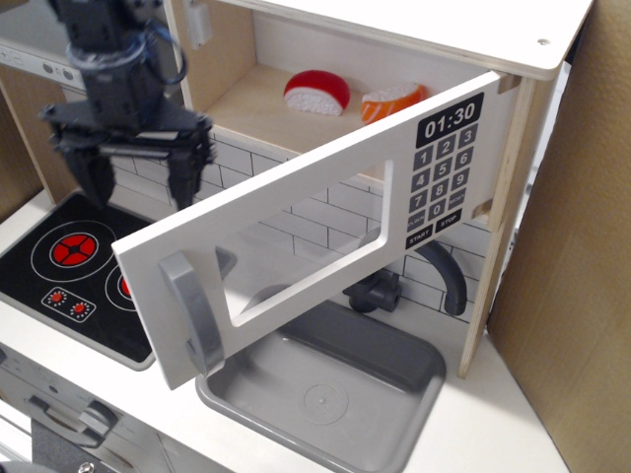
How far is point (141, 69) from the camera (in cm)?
33.6
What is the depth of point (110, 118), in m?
0.342
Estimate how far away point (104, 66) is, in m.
0.308
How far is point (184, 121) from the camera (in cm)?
35.0
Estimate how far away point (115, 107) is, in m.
0.336
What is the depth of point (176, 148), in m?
0.356
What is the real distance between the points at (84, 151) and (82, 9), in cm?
9.4
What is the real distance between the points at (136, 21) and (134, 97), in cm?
4.2
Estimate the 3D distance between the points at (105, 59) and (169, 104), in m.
0.056
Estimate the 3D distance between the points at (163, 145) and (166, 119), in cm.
1.9
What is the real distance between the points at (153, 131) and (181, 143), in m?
0.018
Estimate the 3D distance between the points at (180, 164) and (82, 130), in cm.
6.7
